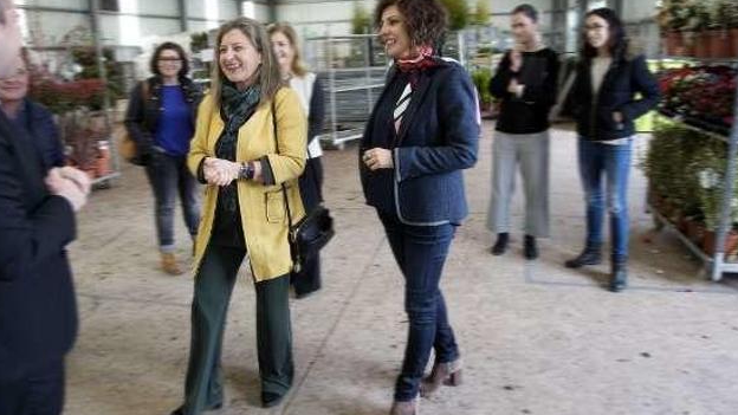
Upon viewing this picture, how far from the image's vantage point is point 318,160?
3441 mm

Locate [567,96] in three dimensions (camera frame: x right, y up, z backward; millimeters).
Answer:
(1210, 682, -3601)

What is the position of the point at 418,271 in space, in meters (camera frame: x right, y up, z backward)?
(0.17, -0.22, -2.02)

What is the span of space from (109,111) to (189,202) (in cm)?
375

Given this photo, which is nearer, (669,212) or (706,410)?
(706,410)

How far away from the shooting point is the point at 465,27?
1082 centimetres

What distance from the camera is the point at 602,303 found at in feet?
10.6

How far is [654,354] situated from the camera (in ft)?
8.84

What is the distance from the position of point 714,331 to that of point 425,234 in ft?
5.90

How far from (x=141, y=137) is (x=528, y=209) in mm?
2478

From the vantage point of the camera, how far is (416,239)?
6.56 ft

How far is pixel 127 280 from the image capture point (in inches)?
147

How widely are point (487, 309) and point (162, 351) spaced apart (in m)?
1.68

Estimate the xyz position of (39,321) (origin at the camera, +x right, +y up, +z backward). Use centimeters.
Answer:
(-72, -25, -127)

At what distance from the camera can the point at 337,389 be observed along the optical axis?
247 centimetres

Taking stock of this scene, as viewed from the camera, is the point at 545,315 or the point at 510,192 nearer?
the point at 545,315

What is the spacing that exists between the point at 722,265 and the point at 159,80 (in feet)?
11.3

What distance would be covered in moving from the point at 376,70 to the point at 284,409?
637cm

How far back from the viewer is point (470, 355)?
2721 millimetres

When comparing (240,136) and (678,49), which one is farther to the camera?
(678,49)

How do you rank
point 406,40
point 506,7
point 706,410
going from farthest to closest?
point 506,7, point 706,410, point 406,40

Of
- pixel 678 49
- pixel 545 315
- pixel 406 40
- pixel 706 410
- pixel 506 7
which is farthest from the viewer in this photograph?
pixel 506 7

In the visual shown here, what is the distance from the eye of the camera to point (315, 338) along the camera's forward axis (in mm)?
2895
